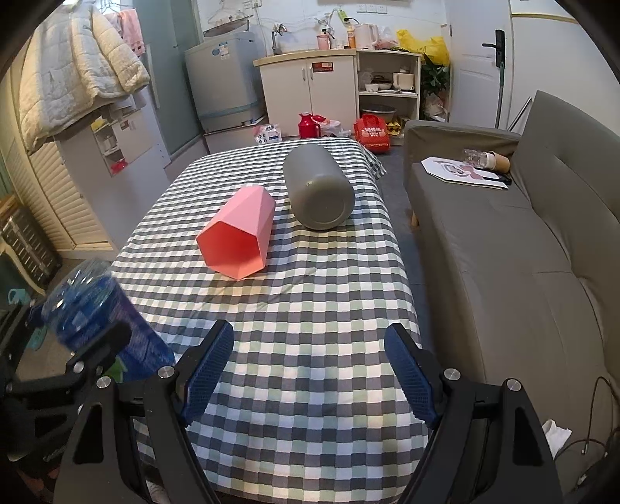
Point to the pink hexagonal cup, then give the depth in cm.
(236, 237), 19.8 cm
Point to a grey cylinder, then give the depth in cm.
(318, 190), 22.6 cm
